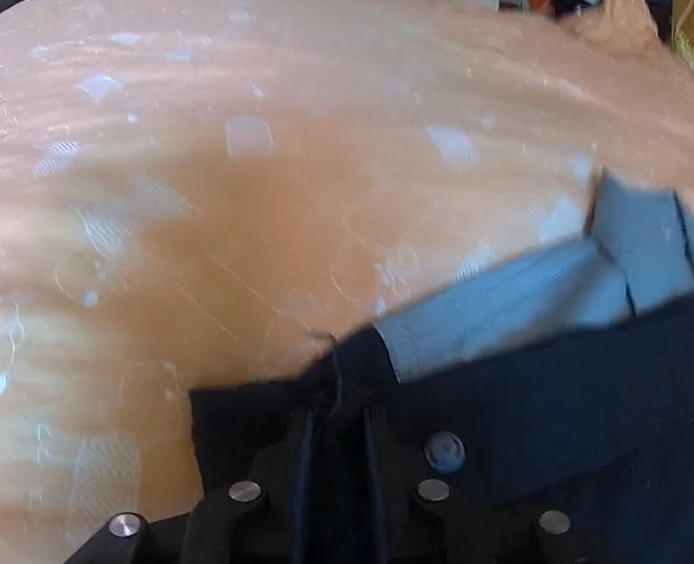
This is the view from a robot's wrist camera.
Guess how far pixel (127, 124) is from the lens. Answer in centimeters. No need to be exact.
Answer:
19 centimeters.
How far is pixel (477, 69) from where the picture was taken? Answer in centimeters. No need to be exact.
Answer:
35 centimeters.
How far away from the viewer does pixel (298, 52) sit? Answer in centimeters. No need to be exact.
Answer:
29 centimeters.
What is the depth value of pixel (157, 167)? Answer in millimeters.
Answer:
165 millimeters.
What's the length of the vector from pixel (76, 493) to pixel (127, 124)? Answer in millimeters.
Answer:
190 millimeters.
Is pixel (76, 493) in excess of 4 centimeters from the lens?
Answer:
Yes.
